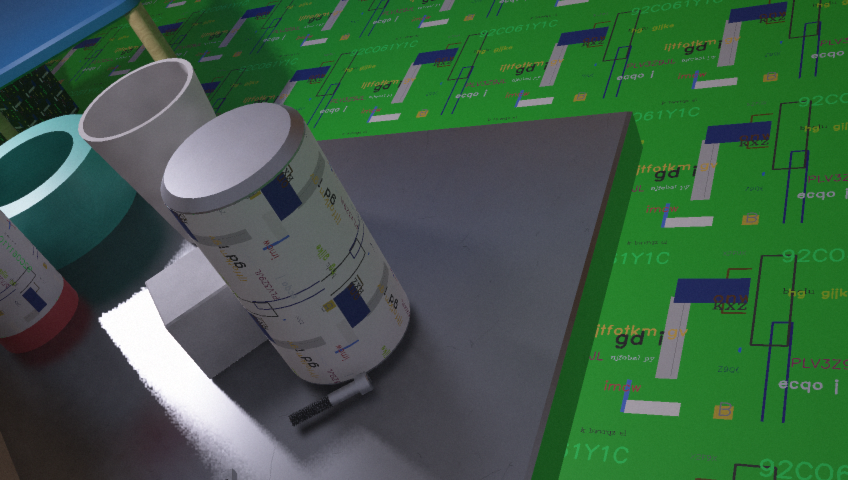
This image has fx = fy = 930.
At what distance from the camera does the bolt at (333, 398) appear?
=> 421 mm
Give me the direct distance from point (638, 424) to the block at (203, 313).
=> 834 mm
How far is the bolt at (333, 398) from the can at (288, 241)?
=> 86 mm
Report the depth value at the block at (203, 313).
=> 450 mm
